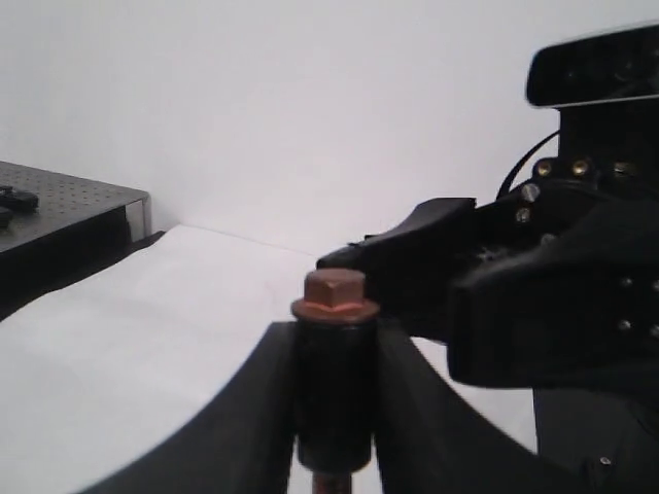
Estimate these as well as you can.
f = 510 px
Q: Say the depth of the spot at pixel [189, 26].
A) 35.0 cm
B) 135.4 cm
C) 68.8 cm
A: C
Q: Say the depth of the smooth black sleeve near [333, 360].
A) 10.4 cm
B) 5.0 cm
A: A
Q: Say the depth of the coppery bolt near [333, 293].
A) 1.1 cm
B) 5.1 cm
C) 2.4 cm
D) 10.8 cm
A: D
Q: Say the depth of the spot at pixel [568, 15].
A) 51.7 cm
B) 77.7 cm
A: A
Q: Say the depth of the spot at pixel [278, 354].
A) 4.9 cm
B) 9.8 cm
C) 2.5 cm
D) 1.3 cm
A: B
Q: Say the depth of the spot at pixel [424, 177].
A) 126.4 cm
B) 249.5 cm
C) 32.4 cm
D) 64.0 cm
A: D
